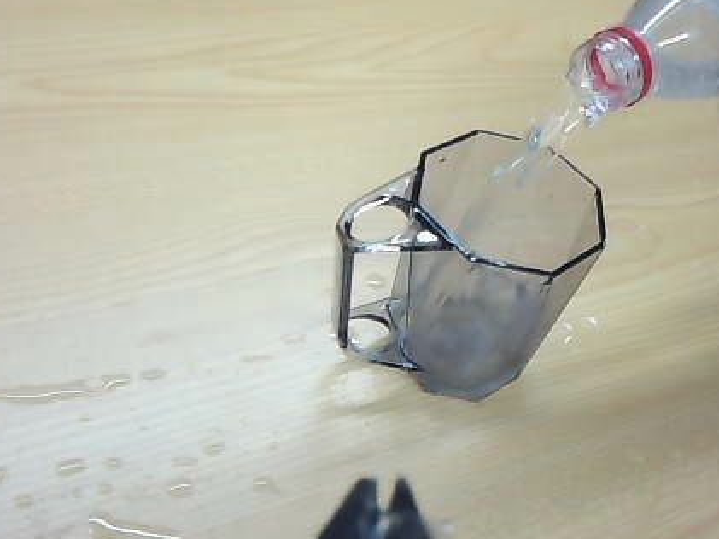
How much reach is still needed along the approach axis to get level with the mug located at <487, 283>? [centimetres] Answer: 17.5 centimetres
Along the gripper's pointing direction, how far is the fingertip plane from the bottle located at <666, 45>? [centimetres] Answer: 23.5 centimetres
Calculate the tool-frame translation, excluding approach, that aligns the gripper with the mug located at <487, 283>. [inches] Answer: right 0.7 inches, down 3.5 inches
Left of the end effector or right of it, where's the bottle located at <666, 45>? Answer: right
